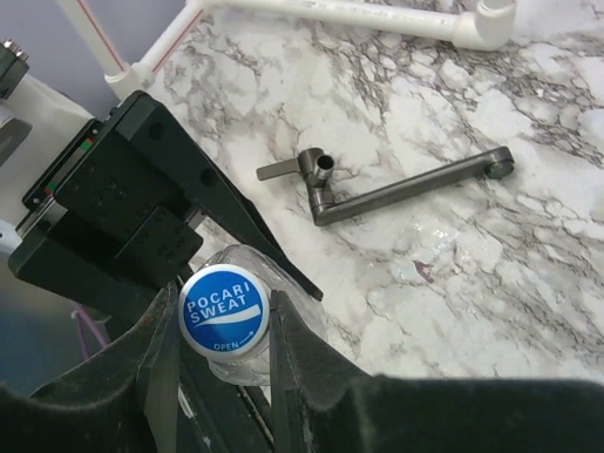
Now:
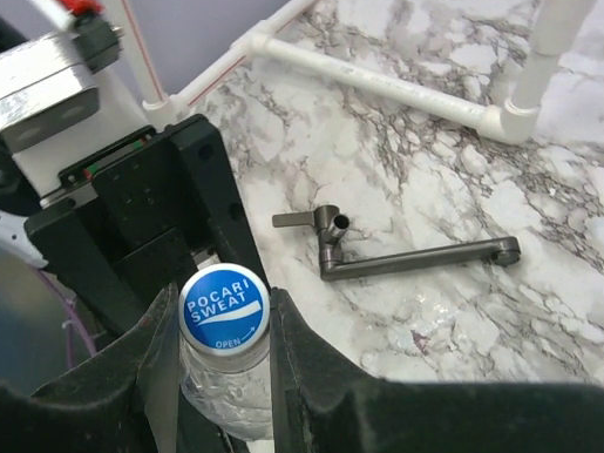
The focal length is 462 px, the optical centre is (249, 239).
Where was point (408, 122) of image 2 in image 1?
[381, 48]
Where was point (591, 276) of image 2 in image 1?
[590, 173]
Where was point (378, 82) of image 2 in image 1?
[343, 11]
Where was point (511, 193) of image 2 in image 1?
[498, 101]
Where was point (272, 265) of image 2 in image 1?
[265, 220]
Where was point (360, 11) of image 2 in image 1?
out of view
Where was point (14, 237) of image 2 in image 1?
[0, 235]
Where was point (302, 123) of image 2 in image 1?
[273, 70]
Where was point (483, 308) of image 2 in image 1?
[483, 225]
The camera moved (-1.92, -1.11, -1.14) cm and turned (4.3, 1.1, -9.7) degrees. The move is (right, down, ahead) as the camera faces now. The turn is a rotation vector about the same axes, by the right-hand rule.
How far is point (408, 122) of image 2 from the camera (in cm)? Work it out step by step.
Same point in image 1: (381, 48)
Lens distortion: small
Without the rotation = (381, 48) rotated by (-4.3, -1.1, 9.7) degrees = (395, 111)
Disparity in x = 395 − 408 = -13 px
Pixels from centre = 395 − 249 = 146 px
Depth = (focal length × move right − pixels from centre × move ahead) ÷ disparity = (462 × (-1.92) − 146 × (-1.14)) ÷ (-13) = (-887.04 − (-166.44)) ÷ (-13) = -720.6 ÷ (-13) = 55.4 cm
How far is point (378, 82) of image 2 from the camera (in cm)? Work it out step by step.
Same point in image 1: (343, 11)
Lens distortion: small
Without the rotation = (343, 11) rotated by (-4.3, -1.1, 9.7) degrees = (364, 71)
Disparity in x = 364 − 378 = -14 px
Pixels from centre = 364 − 249 = 115 px
Depth = (focal length × move right − pixels from centre × move ahead) ÷ disparity = (462 × (-1.92) − 115 × (-1.14)) ÷ (-14) = (-887.04 − (-131.1)) ÷ (-14) = -755.94 ÷ (-14) = 54.0 cm
